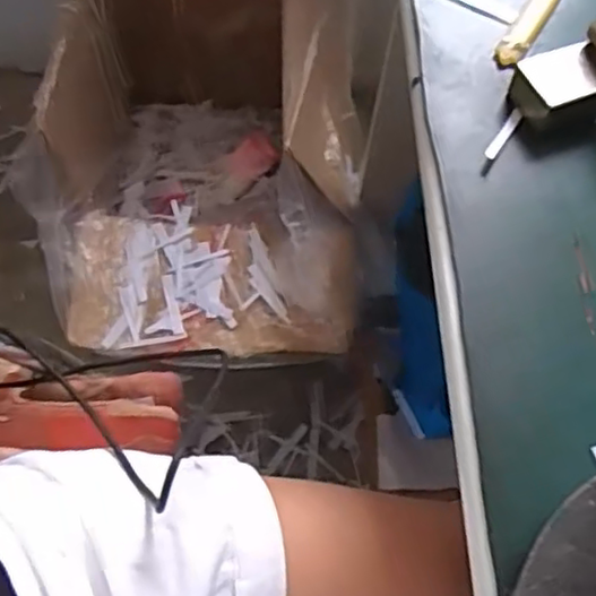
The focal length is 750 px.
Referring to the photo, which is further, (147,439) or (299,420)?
(299,420)

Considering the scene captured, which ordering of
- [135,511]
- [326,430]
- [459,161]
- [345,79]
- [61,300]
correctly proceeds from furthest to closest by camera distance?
1. [326,430]
2. [345,79]
3. [61,300]
4. [135,511]
5. [459,161]

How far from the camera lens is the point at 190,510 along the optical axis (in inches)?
18.77

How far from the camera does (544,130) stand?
435 millimetres

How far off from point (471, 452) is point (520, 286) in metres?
0.09

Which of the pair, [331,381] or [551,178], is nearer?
[551,178]

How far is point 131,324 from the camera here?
87.8 cm

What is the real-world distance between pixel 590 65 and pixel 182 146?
0.84 m

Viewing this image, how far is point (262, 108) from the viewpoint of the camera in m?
1.25

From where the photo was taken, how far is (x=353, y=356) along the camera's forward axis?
44.96 inches

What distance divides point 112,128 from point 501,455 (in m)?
0.76

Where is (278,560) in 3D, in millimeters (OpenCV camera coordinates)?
(-12, 165, 483)

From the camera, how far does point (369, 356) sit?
1140 millimetres

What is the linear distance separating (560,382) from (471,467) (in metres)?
0.06

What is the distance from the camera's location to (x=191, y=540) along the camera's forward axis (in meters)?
0.47

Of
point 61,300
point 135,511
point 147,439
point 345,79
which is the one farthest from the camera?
point 345,79

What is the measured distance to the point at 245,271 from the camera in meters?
0.91

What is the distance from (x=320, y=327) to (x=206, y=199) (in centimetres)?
36.7

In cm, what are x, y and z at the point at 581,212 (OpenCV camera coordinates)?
(16.0, -4.8, 41.7)

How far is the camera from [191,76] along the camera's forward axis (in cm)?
114.0

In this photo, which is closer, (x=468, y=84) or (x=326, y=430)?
(x=468, y=84)

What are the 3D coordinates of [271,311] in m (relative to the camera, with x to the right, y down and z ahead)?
(-0.030, 0.016, 0.879)

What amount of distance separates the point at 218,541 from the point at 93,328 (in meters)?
0.45
